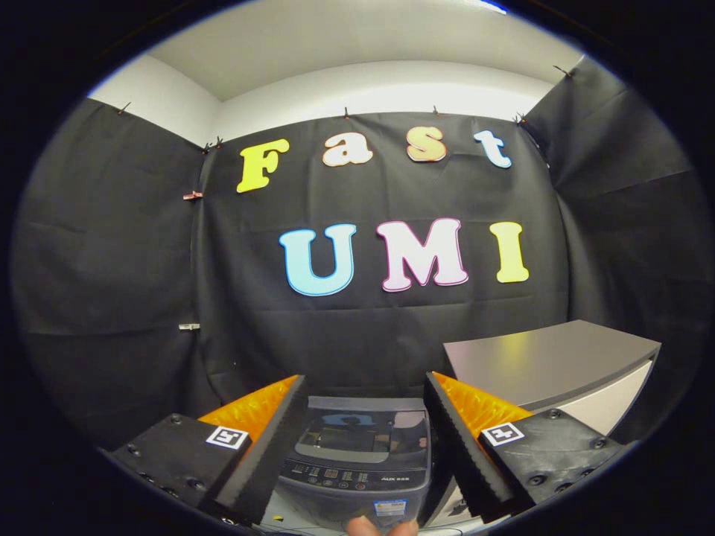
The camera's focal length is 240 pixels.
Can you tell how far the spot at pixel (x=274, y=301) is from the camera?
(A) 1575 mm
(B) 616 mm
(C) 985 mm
C
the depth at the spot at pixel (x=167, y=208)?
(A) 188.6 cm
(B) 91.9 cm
B
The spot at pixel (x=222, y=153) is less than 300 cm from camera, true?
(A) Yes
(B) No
A
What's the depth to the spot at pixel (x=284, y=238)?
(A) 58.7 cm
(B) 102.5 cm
B
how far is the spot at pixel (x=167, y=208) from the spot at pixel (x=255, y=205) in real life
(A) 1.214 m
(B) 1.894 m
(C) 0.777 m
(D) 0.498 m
D
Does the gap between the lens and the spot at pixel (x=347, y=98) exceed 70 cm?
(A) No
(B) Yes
B
